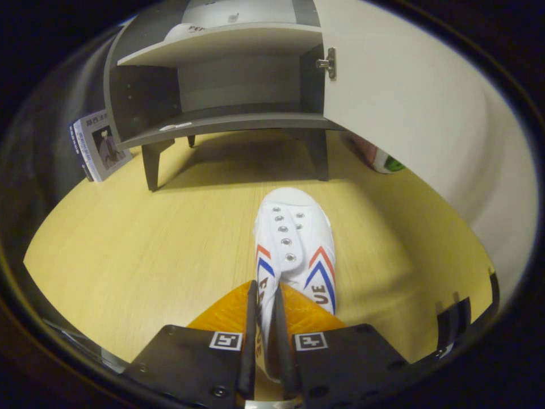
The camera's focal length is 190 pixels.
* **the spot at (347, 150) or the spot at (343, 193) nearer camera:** The spot at (343, 193)
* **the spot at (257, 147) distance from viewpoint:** 46.1 centimeters
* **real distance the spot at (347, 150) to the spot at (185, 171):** 41.4 centimeters
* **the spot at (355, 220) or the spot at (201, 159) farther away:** The spot at (201, 159)
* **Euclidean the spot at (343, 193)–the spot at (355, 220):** 7.2 centimeters
